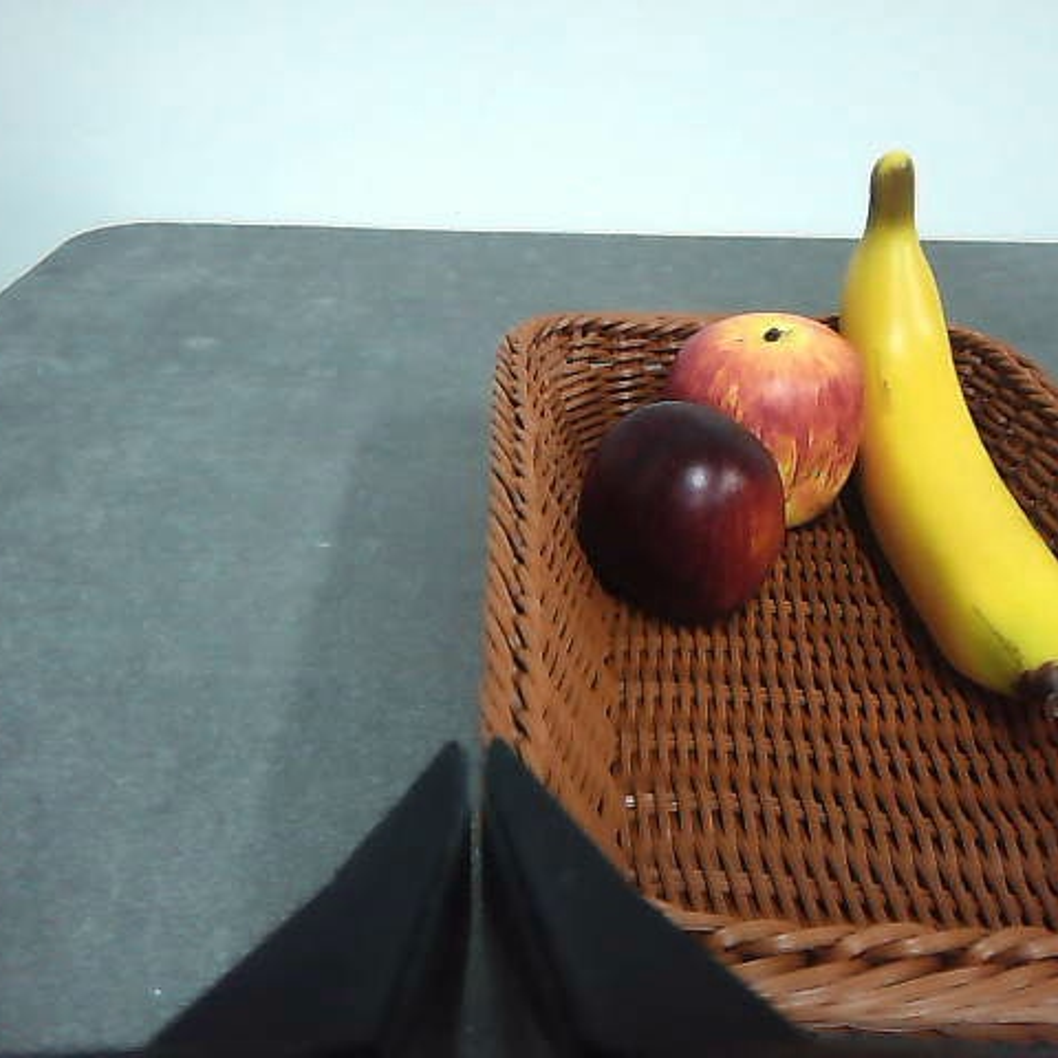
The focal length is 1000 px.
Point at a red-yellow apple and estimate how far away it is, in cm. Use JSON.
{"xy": [774, 397], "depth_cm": 33.1}
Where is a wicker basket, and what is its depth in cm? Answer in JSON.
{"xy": [594, 752], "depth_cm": 25.8}
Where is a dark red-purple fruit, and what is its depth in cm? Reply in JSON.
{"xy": [682, 508], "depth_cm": 29.3}
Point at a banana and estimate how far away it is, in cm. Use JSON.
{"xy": [946, 472], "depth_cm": 32.3}
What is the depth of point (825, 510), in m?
0.374
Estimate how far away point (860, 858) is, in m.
0.246
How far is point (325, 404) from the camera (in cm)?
47.2
